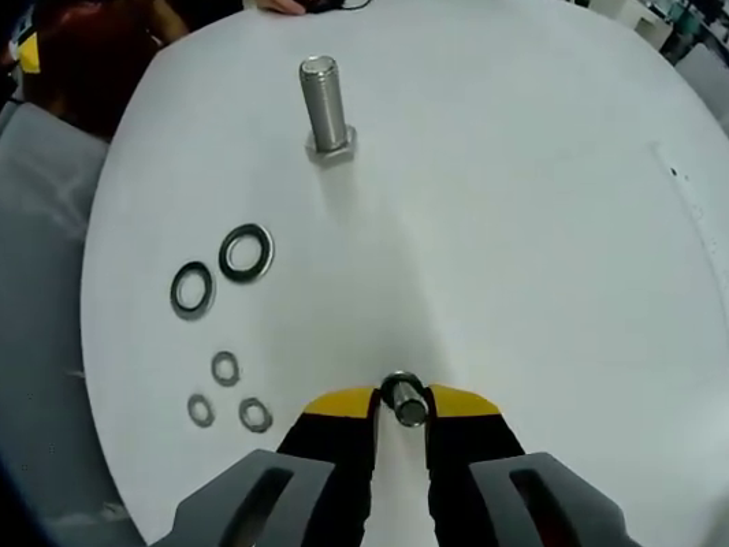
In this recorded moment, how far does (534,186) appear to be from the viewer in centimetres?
15.9

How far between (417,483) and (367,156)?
0.189 metres

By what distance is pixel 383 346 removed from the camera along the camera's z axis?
0.138 meters

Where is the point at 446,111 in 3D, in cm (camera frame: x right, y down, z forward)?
(5.8, -11.8, 18.2)

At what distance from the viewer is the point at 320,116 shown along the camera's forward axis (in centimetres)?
14.0

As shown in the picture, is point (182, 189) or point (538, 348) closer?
point (538, 348)

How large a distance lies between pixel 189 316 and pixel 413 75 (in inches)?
9.52

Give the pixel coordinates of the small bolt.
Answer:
[408,397]

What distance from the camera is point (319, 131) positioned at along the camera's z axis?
153 mm

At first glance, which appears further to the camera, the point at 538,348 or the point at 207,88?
the point at 207,88

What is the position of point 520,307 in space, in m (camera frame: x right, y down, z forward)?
(0.083, 0.019, 0.138)

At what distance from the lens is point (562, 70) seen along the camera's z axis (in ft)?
0.667

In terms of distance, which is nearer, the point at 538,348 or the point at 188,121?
the point at 538,348

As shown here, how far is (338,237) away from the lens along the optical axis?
157 millimetres

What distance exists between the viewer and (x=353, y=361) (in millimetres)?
137

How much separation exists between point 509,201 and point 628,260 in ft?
0.337

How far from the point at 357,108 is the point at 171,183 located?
154mm

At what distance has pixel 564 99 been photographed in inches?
7.35
